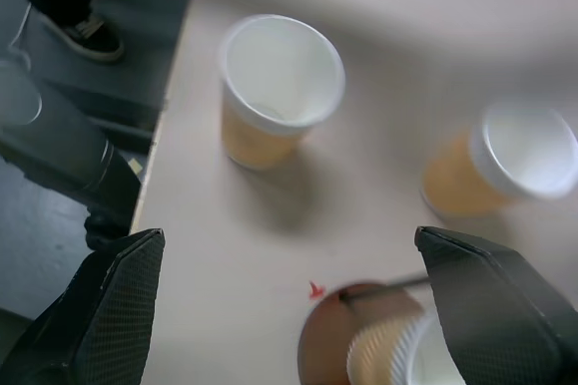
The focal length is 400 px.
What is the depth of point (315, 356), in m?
0.27
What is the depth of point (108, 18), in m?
1.13
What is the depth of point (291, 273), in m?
0.28
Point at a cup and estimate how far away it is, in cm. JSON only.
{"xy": [282, 69], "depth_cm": 25.9}
